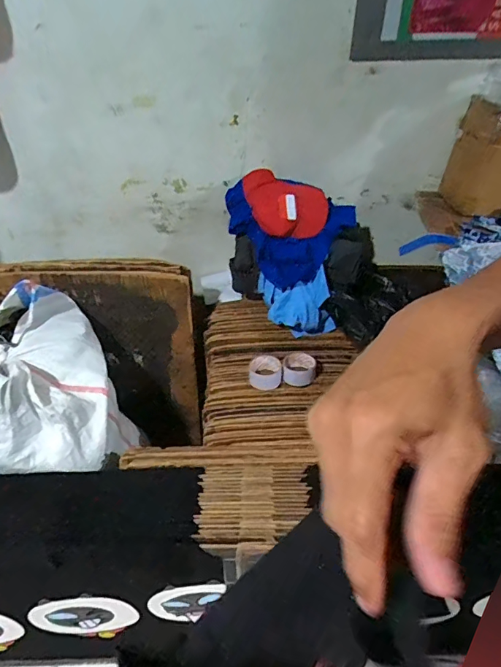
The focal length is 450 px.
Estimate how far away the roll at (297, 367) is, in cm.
115.5
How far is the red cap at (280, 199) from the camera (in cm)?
124.6
